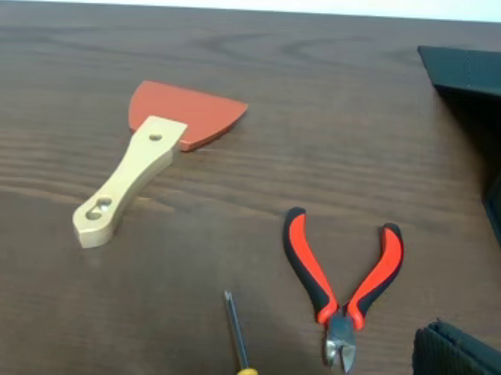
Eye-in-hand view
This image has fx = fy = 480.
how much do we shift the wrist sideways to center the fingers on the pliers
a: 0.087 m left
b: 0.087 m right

b

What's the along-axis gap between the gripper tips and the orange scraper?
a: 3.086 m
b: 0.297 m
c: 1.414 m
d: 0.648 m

b

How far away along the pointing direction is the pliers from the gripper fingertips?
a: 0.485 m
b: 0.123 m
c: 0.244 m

b

